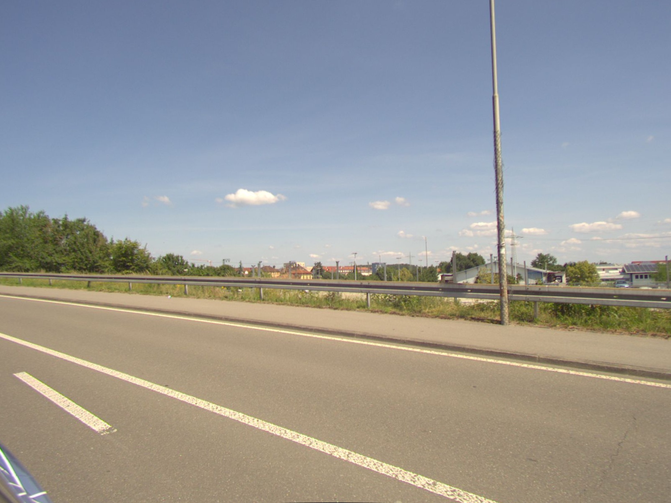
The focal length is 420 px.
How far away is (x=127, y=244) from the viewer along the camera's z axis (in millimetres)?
21847

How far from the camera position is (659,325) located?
719 centimetres

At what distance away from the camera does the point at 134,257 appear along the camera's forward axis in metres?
22.6

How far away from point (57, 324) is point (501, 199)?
34.4ft

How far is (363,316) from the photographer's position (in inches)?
387

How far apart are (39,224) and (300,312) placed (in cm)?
2893

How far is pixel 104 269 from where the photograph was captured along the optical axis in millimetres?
27019

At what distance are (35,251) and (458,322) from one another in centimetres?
3611

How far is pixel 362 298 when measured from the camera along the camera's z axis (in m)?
11.5

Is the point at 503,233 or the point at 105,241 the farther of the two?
the point at 105,241

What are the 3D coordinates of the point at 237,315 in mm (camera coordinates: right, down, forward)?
(-2458, 1551, 10522)

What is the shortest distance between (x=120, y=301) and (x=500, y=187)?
1325 centimetres

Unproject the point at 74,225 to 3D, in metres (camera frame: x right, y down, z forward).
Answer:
(-20.18, -1.95, 32.43)

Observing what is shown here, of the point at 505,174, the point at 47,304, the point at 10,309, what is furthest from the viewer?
the point at 47,304

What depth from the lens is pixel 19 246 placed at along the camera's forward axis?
31.9 m

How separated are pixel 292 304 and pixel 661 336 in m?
8.73

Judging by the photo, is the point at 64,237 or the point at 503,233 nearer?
the point at 503,233

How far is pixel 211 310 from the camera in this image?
1161 centimetres

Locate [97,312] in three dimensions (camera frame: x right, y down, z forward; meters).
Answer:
(-7.07, 1.78, 12.46)

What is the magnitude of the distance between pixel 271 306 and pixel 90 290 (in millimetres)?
12621

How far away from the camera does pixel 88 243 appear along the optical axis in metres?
27.6

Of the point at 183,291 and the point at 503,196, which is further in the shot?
the point at 183,291

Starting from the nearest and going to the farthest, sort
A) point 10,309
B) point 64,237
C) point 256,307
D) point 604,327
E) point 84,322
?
1. point 604,327
2. point 84,322
3. point 256,307
4. point 10,309
5. point 64,237
